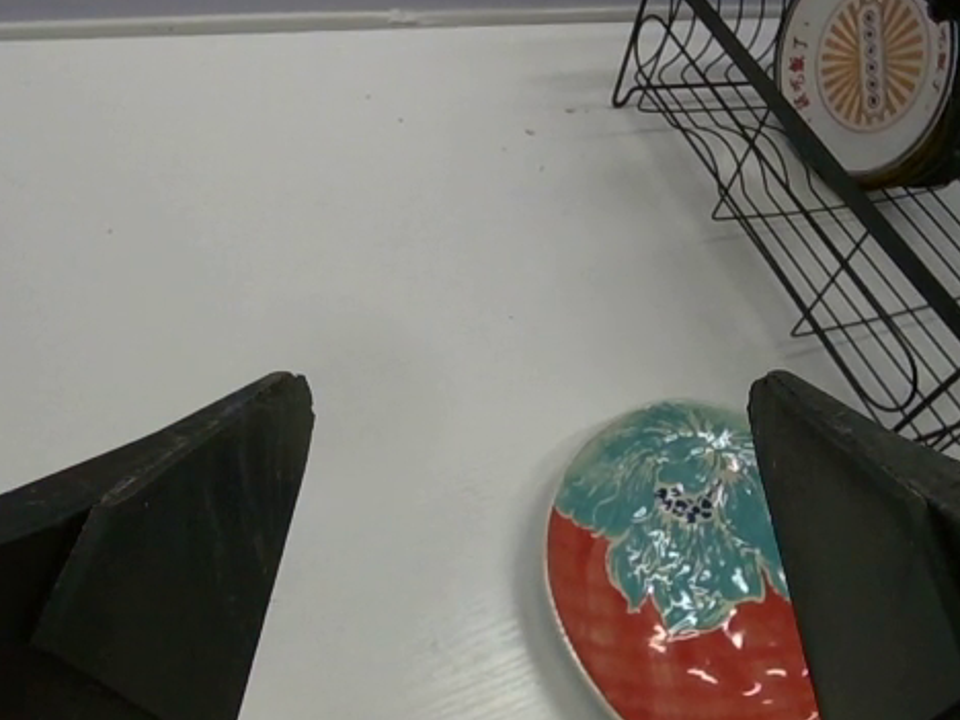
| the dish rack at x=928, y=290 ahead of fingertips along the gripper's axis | 0.202 meters |
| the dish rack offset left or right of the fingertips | Right: 0.212 meters |
